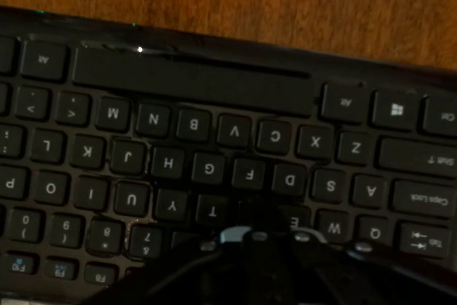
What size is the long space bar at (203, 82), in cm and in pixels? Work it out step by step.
Actual span ≈ 11.1 cm
Endpoints: (74, 65), (312, 98)
Span in pixels = √((312 - 74)² + (98 - 65)²) = 240 px
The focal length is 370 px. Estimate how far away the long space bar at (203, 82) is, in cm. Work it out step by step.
Depth = focal length × actual span / span in pixels = 370 × 11.1 / 240 = 17.1 cm
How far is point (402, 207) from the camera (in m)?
0.172
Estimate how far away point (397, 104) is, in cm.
17.2
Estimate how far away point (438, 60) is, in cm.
18.7
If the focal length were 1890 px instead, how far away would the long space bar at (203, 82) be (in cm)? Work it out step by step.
Depth = focal length × actual span / span in pixels = 1890 × 11.1 / 240 = 87.4 cm
